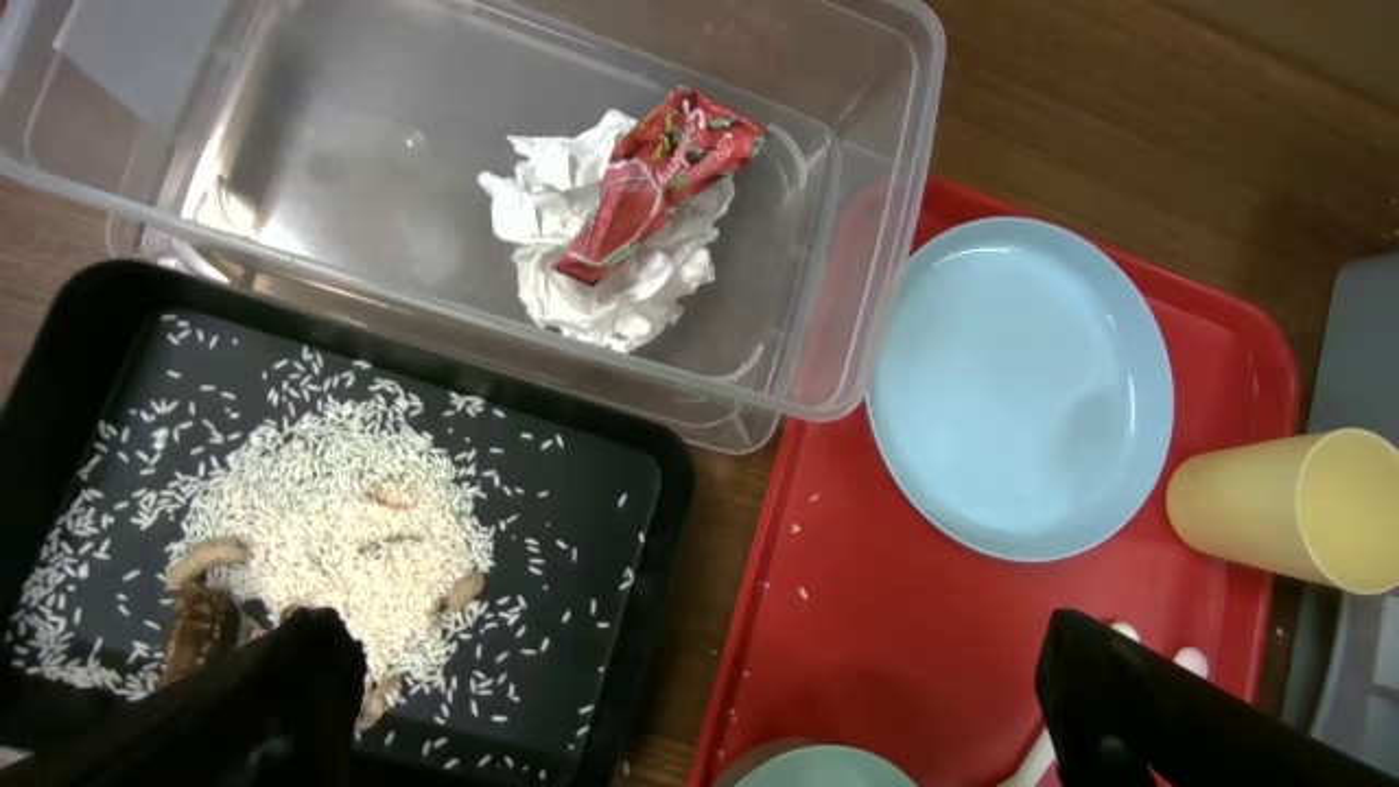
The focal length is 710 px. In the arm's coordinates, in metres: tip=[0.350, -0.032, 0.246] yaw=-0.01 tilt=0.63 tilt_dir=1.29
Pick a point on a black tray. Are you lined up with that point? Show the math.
Black tray: at (613, 569)
Spot straight below the gripper: (599, 543)
Error right in the picture: about 0.007 m
Error up in the picture: about -0.013 m
Picture right, in the arm's axes = (cos(yaw), sin(yaw)) = (cos(-0.01), sin(-0.01)) = (1.000, -0.010)
Picture up, in the arm's axes = (-sin(yaw), cos(yaw)) = (0.010, 1.000)
Move = error right * picture right + error up * picture up = 0.007 * (1.000, -0.010) + (-0.013) * (0.010, 1.000) = (0.007, -0.013) m
Target = tip + move = (0.350, -0.032) + (0.007, -0.013) = (0.357, -0.045) m
Distance to move = sqrt(0.007^2 + (-0.013)^2) = 0.015 m
Lined up (within 0.02 m)? 0.015 < 0.02, so yes
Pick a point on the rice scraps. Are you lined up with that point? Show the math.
Rice scraps: at (328, 514)
Spot straight below the gripper: (599, 543)
Error right in the picture: about -0.121 m
Error up in the picture: about 0.013 m
Picture right, in the arm's axes = (cos(yaw), sin(yaw)) = (cos(-0.01), sin(-0.01)) = (1.000, -0.010)
Picture up, in the arm's axes = (-sin(yaw), cos(yaw)) = (0.010, 1.000)
Move = error right * picture right + error up * picture up = -0.121 * (1.000, -0.010) + 0.013 * (0.010, 1.000) = (-0.121, 0.014) m
Target = tip + move = (0.350, -0.032) + (-0.121, 0.014) = (0.229, -0.018) m
Distance to move = sqrt((-0.121)^2 + 0.014^2) = 0.122 m
Lined up (within 0.02 m)? 0.122 >= 0.02, so no
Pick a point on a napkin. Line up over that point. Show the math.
Napkin: at (610, 313)
Spot straight below the gripper: (599, 543)
Error right in the picture: about 0.000 m
Error up in the picture: about 0.101 m
Picture right, in the arm's axes = (cos(yaw), sin(yaw)) = (cos(-0.01), sin(-0.01)) = (1.000, -0.010)
Picture up, in the arm's axes = (-sin(yaw), cos(yaw)) = (0.010, 1.000)
Move = error right * picture right + error up * picture up = 0.000 * (1.000, -0.010) + 0.101 * (0.010, 1.000) = (0.001, 0.101) m
Target = tip + move = (0.350, -0.032) + (0.001, 0.101) = (0.351, 0.069) m
Distance to move = sqrt(0.001^2 + 0.101^2) = 0.101 m
Lined up before the move (within 0.02 m)? 0.101 >= 0.02, so no
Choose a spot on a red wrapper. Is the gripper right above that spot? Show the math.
Red wrapper: at (667, 175)
Spot straight below the gripper: (599, 543)
Error right in the picture: about 0.025 m
Error up in the picture: about 0.170 m
Picture right, in the arm's axes = (cos(yaw), sin(yaw)) = (cos(-0.01), sin(-0.01)) = (1.000, -0.010)
Picture up, in the arm's axes = (-sin(yaw), cos(yaw)) = (0.010, 1.000)
Move = error right * picture right + error up * picture up = 0.025 * (1.000, -0.010) + 0.170 * (0.010, 1.000) = (0.027, 0.170) m
Target = tip + move = (0.350, -0.032) + (0.027, 0.170) = (0.377, 0.138) m
Distance to move = sqrt(0.027^2 + 0.170^2) = 0.172 m
Lined up (within 0.02 m)? 0.172 >= 0.02, so no
